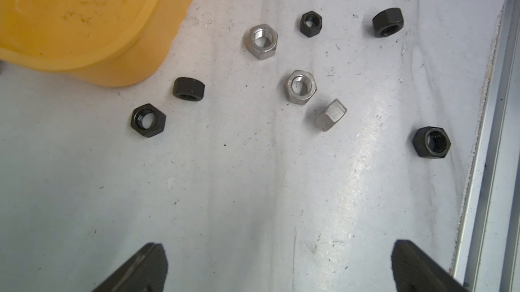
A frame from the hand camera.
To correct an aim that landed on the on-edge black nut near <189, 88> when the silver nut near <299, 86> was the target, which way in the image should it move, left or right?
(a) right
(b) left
a
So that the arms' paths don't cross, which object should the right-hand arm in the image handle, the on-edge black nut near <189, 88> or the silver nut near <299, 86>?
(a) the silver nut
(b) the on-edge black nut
a
